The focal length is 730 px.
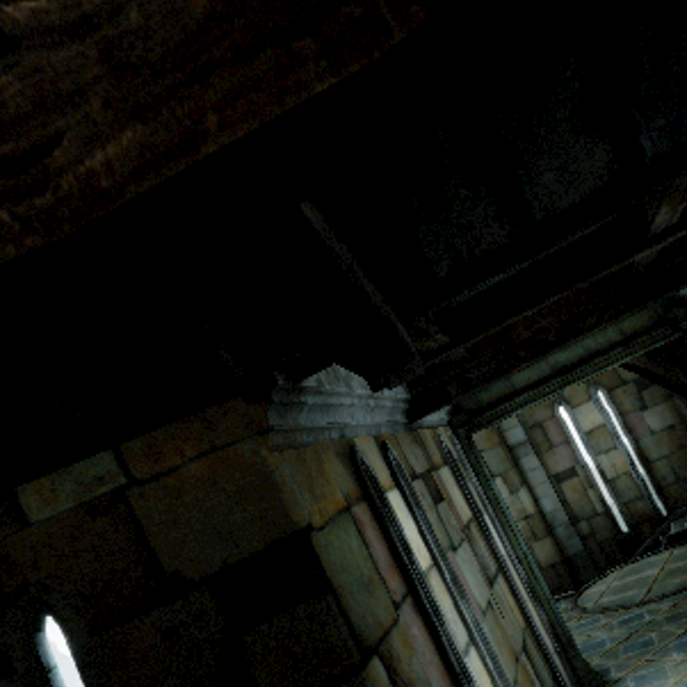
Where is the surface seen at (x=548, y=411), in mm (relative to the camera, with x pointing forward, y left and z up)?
(18446, -5011, -1850)

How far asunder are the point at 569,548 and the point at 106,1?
18.4 meters

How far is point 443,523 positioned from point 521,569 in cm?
319

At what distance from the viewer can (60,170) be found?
1037 millimetres

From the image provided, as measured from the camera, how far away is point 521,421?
1847 centimetres

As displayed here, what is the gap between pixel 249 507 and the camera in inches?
144

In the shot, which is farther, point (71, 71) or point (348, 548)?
point (348, 548)

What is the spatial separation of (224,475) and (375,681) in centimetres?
131

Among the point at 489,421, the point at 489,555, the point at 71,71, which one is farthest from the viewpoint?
the point at 489,421

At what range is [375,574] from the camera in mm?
4162

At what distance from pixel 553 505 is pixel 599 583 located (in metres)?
3.43

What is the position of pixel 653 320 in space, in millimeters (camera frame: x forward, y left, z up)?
(9638, -3846, 185)

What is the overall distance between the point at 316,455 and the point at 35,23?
3.41 metres

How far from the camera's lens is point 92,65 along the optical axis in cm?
106

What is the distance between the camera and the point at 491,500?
32.0 feet

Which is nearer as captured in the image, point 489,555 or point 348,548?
point 348,548

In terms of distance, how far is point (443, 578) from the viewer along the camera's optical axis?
5.44 meters

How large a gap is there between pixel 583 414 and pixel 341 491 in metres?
15.1

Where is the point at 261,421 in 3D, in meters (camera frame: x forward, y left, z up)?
(3.95, 0.45, -0.45)

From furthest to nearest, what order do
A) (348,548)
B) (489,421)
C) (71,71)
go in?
(489,421)
(348,548)
(71,71)

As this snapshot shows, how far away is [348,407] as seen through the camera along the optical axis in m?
5.11

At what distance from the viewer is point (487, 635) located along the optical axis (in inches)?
232
